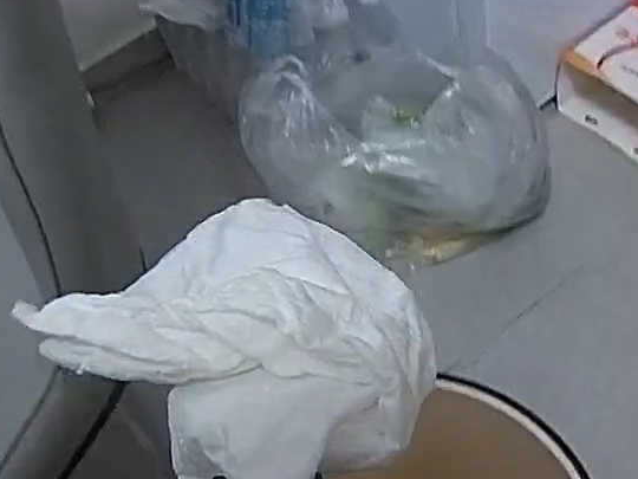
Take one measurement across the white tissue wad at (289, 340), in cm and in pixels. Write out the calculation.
Physical span ≈ 5.6 cm
Edge pixels: (169, 434), (384, 266)
Apparent span = √((384 - 169)² + (434 - 266)²) = 273 px
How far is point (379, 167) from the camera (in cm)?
81.5
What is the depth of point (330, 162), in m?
0.83
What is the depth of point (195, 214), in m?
1.08
